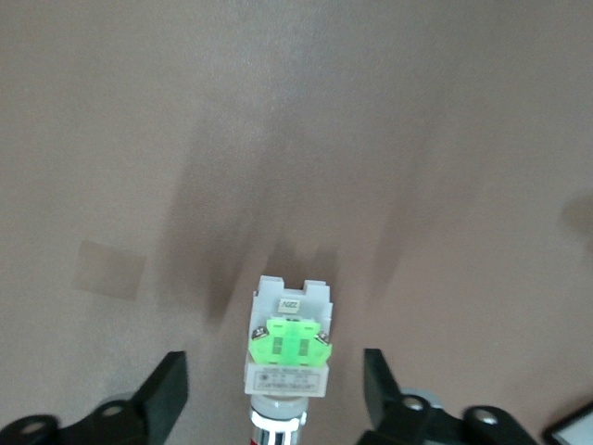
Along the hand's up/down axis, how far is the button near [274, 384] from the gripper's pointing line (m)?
Down 0.007 metres.
